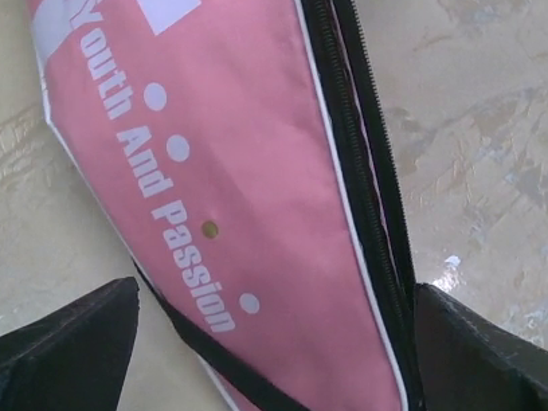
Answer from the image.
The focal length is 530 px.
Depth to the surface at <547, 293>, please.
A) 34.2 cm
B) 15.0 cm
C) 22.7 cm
A) 34.2 cm
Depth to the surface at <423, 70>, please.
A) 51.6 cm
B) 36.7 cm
B) 36.7 cm
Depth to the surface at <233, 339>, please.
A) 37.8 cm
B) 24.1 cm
B) 24.1 cm
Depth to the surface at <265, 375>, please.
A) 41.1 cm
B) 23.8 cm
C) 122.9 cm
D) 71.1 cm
B) 23.8 cm
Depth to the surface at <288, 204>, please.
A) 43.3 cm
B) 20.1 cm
B) 20.1 cm
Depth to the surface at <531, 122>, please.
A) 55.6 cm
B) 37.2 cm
B) 37.2 cm
